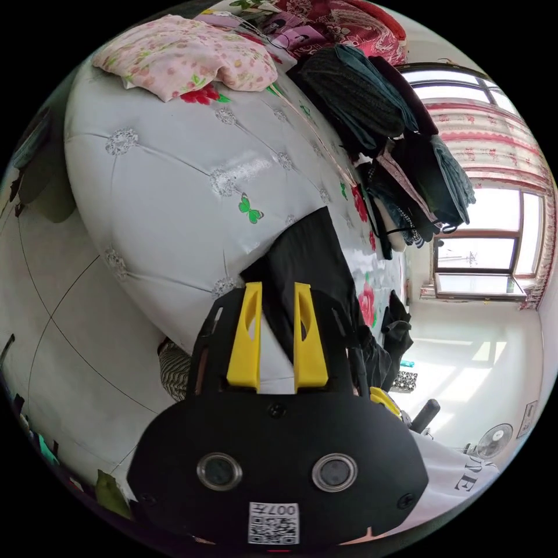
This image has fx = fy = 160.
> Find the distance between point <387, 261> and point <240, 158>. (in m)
1.057 m
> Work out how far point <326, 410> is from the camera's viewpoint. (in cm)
4.6 cm
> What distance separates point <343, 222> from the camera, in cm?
44.9 cm
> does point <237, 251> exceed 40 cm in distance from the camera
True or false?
false
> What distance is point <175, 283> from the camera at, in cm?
16.2 cm
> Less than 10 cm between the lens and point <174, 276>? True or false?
false
